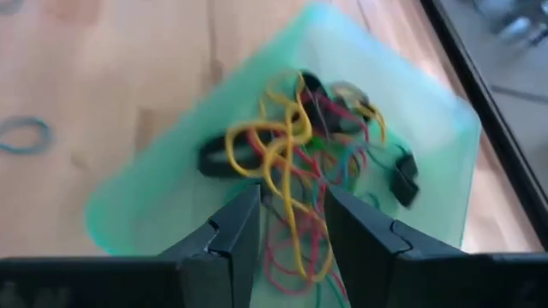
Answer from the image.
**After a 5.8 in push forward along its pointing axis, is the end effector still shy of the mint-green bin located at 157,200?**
No

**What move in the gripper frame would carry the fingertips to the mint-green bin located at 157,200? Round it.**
You'd move 9 cm left, 4 cm down and 7 cm forward.

